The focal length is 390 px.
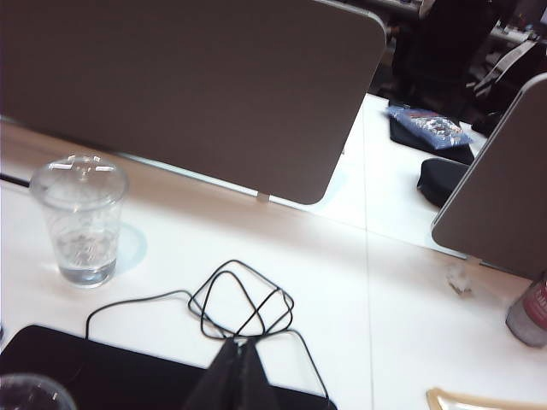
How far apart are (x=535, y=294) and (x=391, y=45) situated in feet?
10.82

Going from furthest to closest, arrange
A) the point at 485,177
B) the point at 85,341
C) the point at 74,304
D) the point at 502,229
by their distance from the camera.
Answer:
1. the point at 502,229
2. the point at 485,177
3. the point at 74,304
4. the point at 85,341

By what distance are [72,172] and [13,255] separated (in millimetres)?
167

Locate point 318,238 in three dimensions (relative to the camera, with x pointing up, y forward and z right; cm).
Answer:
(-6.0, 66.7, 6.9)

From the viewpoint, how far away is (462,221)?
2.155 ft

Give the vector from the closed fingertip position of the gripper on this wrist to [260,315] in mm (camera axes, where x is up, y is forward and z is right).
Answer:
(-112, 423, -15)

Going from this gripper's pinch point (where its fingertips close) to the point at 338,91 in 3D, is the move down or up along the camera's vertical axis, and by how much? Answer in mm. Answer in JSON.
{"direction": "up", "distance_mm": 193}

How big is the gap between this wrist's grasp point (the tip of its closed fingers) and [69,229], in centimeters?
38.2

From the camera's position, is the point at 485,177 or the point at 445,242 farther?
the point at 445,242

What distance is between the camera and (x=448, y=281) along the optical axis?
0.66 metres

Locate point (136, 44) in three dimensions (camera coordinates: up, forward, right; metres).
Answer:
(0.223, 0.547, -0.199)

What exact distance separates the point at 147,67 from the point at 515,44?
3.58 m

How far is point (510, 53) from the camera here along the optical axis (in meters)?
2.73

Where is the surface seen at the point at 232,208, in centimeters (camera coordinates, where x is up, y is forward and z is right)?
(-0.9, 67.2, -7.9)

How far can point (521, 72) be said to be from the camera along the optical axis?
2.65m

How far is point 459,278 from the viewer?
0.66 metres

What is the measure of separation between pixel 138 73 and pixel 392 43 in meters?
3.33

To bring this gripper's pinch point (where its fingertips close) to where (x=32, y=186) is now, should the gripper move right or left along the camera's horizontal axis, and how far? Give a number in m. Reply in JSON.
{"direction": "left", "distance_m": 0.242}

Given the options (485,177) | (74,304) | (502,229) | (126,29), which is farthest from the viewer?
(502,229)

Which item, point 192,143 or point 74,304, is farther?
point 192,143

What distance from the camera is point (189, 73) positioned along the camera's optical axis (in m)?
0.56

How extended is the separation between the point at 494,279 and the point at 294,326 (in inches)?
16.02

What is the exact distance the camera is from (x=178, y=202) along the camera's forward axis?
0.65 m

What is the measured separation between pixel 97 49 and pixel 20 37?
12.2 centimetres

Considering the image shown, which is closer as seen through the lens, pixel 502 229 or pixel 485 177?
pixel 485 177

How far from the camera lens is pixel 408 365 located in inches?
20.31

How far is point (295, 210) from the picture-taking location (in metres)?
0.71
